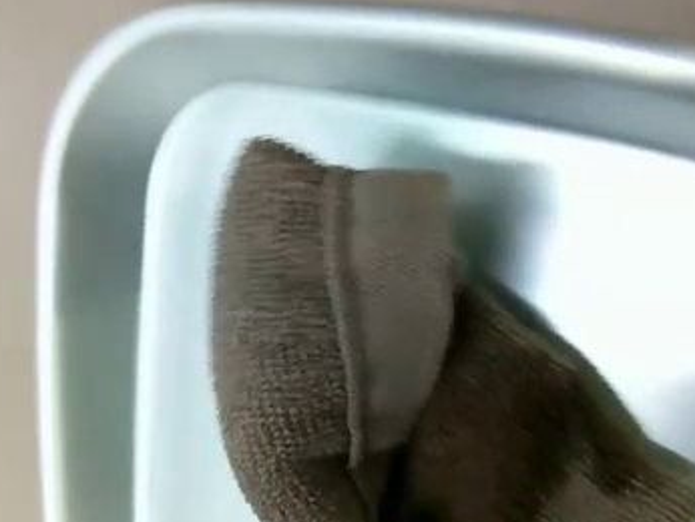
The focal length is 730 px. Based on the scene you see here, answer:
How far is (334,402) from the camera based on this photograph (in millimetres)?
123

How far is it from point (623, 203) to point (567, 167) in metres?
0.01

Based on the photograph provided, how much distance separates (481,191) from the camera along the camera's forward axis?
5.61 inches

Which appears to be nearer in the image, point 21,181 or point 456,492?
point 456,492

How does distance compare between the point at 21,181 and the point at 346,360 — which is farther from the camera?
the point at 21,181

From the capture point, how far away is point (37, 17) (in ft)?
0.71

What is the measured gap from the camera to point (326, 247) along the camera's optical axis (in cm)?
12.5

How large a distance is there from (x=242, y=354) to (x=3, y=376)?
0.18 metres

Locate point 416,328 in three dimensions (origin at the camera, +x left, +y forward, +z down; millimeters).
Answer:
(-12, 127, 12)

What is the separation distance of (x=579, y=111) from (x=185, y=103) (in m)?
0.10

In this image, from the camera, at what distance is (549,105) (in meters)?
0.12

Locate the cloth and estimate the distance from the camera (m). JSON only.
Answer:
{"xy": [485, 444], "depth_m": 0.139}

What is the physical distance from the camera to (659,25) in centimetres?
12.0

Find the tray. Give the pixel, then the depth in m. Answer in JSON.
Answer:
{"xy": [93, 264], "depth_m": 0.189}

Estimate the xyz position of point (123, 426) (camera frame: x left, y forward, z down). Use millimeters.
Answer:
(66, 207, 48)

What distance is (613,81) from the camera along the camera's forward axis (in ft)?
0.36

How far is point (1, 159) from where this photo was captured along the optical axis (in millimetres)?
238

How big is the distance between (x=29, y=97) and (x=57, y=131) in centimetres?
6.4
